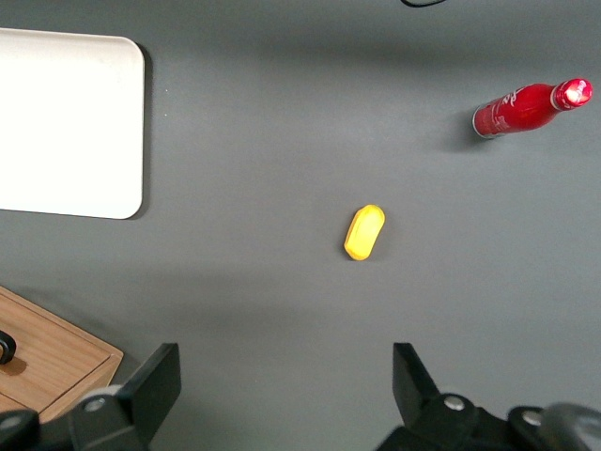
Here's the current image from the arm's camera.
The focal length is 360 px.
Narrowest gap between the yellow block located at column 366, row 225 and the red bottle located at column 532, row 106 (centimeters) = 17.1 centimetres
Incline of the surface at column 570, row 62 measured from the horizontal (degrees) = 0°
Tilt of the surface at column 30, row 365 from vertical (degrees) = 13°
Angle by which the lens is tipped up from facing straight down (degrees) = 7°
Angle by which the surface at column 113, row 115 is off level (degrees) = 0°
